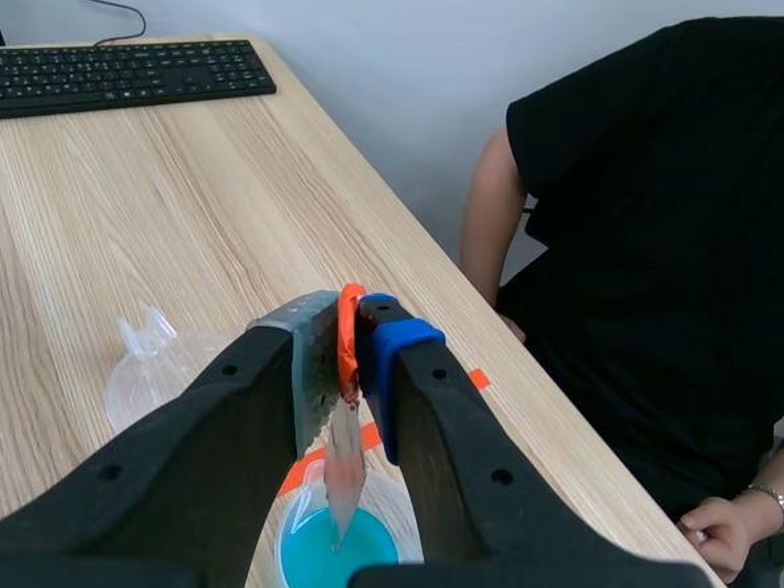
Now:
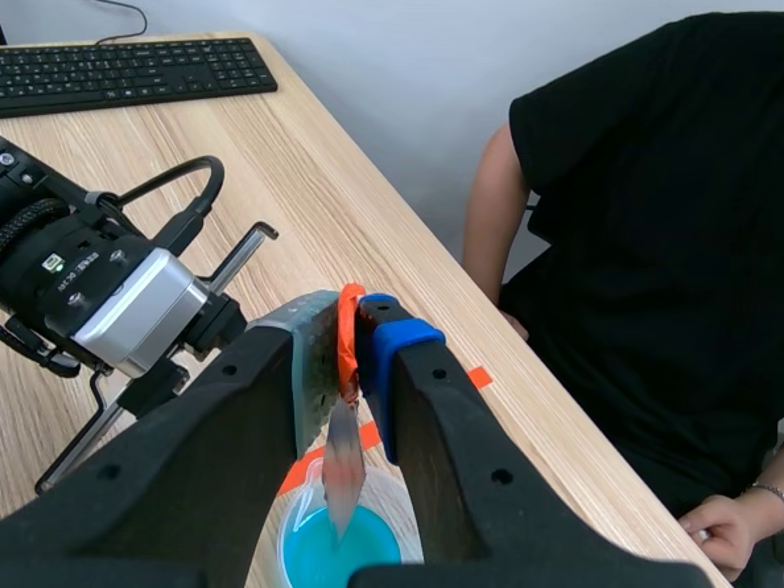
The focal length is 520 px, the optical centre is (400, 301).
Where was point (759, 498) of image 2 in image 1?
[755, 500]
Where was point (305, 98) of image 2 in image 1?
[304, 100]
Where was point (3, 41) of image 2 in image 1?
[1, 42]
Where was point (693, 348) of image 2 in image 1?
[689, 350]
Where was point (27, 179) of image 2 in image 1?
moved
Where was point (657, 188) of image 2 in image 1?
[654, 191]
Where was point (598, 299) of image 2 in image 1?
[595, 301]
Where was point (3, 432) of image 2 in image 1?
[0, 434]
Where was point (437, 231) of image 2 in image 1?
[435, 234]
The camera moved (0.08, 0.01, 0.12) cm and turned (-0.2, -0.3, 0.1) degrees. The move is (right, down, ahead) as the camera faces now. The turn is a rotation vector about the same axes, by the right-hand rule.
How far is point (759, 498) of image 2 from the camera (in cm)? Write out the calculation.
Same point in image 1: (755, 500)
Lens distortion: small
Corrected for the turn = (755, 500) rotated by (0.2, 0.3, -0.1) degrees = (759, 498)
Disparity in x = 759 − 759 = 0 px, too small to triangulate
Depth ≈ 60.9 cm
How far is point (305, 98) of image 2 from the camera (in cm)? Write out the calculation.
Same point in image 1: (304, 100)
Lens distortion: small
Corrected for the turn = (304, 100) rotated by (0.2, 0.3, -0.1) degrees = (306, 98)
Disparity in x = 306 − 305 = 1 px, too small to triangulate
Depth ≈ 72.3 cm
